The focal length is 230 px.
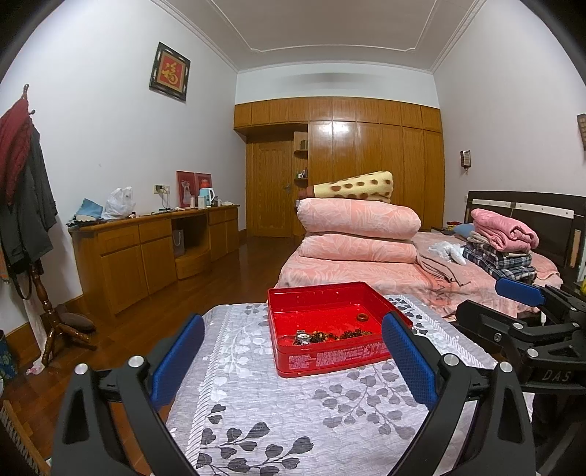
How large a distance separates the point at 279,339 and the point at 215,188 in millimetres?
3145

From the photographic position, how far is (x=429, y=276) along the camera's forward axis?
921 mm

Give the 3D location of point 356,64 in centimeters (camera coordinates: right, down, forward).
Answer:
(111.0, -322.1, 282.4)

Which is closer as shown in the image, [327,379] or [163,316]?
[327,379]

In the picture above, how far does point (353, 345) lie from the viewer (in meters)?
0.324

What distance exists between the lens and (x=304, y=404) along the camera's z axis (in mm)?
263

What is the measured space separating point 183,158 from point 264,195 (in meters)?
1.927

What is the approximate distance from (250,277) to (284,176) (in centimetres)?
241.3

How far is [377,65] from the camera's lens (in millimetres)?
2750

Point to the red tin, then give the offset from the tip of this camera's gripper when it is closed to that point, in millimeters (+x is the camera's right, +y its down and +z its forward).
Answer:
(332, 357), offset (61, 135, 192)

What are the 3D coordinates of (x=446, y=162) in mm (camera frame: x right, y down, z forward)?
(2496, -1417, 2851)

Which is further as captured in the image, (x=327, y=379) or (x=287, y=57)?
(x=287, y=57)

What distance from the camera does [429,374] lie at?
2.45 inches

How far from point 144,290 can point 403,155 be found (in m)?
3.745

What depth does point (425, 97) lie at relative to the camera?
8.944ft

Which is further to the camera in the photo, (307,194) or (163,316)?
(163,316)

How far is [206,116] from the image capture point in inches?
102.77

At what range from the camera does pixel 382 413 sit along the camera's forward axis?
0.767 ft
